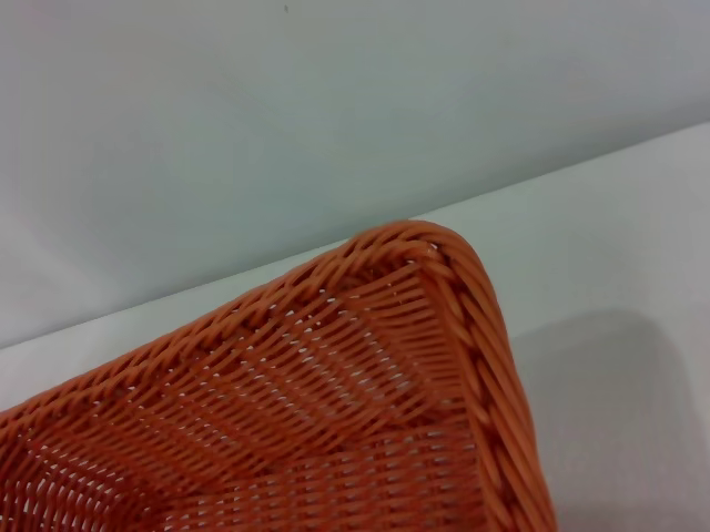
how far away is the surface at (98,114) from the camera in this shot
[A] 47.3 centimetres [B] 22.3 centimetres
A
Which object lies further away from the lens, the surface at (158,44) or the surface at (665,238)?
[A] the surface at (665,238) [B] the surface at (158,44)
B
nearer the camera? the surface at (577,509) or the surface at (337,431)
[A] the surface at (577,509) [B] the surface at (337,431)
A
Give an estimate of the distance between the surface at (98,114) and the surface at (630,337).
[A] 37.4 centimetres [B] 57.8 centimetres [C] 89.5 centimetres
A
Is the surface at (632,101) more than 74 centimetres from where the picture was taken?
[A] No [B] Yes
A
